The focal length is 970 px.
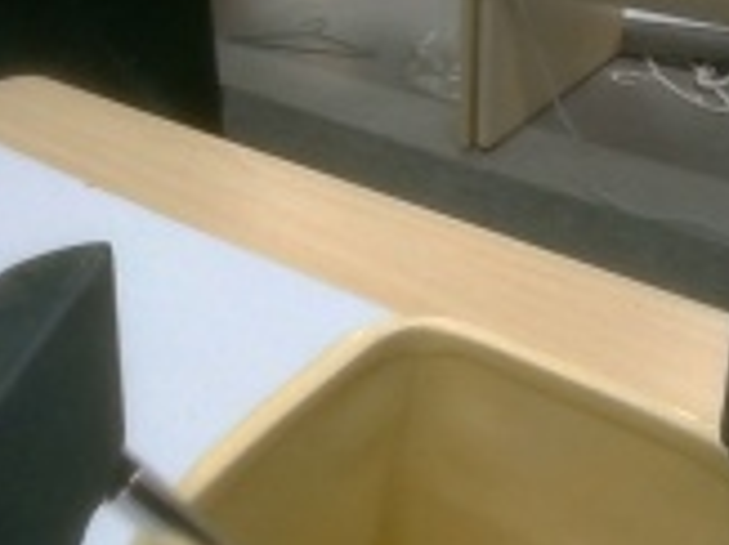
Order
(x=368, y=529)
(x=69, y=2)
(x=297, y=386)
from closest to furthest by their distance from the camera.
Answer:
(x=297, y=386) → (x=368, y=529) → (x=69, y=2)

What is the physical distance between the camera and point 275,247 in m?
0.43

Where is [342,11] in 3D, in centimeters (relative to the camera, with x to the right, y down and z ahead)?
(-5.6, -63.7, 234.5)

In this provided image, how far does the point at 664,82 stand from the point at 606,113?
0.18 metres

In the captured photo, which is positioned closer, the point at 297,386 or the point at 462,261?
the point at 297,386

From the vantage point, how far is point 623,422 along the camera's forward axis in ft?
0.56

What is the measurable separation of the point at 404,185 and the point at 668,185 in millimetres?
445

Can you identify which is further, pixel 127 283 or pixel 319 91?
pixel 319 91

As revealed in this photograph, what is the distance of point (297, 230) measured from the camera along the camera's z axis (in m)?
0.45

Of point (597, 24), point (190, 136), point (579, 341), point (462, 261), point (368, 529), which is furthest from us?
point (597, 24)

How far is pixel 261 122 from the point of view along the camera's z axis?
1.89m

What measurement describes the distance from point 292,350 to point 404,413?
0.16 metres

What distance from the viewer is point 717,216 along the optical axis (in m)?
1.58

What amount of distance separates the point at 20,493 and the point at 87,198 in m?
0.39

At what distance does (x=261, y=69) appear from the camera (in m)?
2.09

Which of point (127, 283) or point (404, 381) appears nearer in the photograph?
point (404, 381)

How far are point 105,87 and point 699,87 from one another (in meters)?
1.18

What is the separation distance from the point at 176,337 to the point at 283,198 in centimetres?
13.1

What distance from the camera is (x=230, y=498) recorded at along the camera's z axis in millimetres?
163

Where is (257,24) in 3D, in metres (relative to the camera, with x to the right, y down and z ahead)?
(-0.258, -0.594, 2.302)

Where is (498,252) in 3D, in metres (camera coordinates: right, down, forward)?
(0.058, -0.009, 0.426)

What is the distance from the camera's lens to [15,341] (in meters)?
0.07

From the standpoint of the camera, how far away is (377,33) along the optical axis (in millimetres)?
2209
